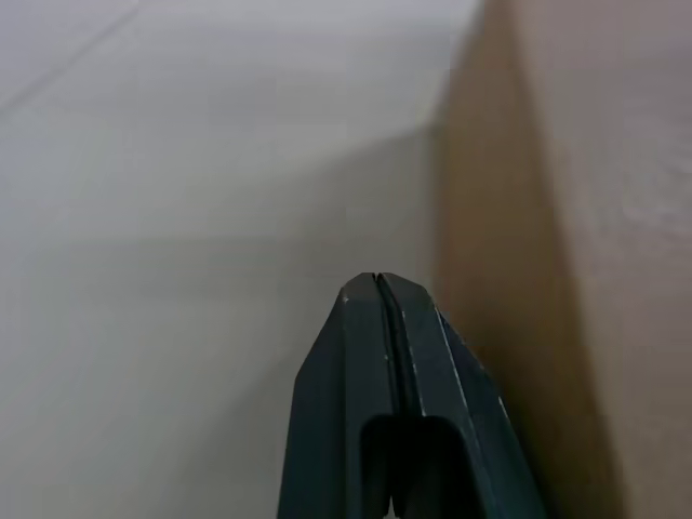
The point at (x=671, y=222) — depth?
That's 6.3 centimeters.
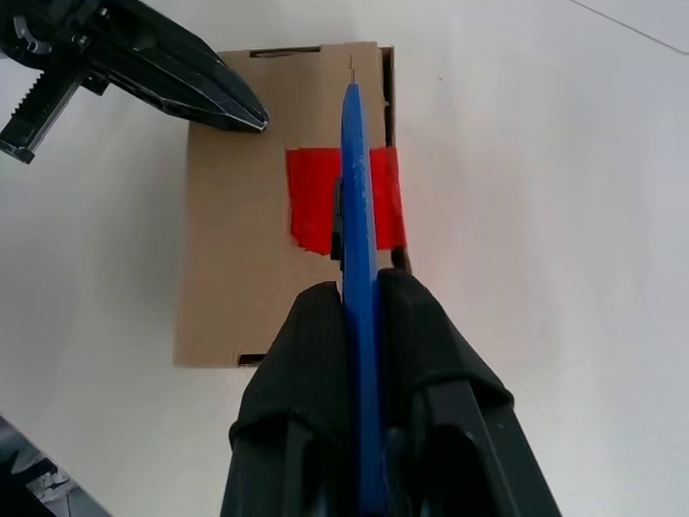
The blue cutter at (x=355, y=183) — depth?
That's 9.3 centimeters.
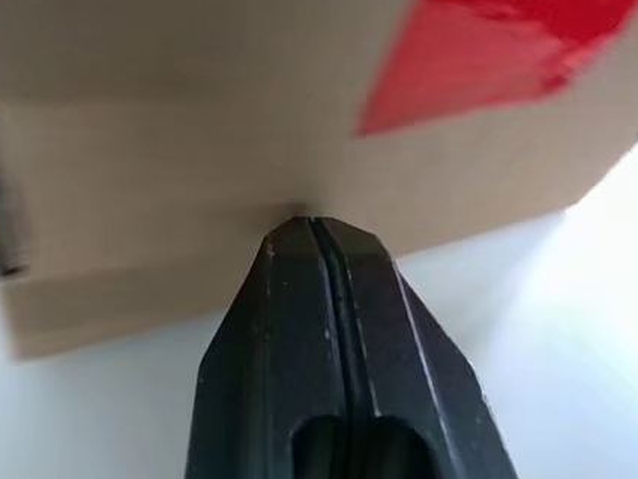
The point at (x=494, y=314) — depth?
That's 12.7 centimeters.
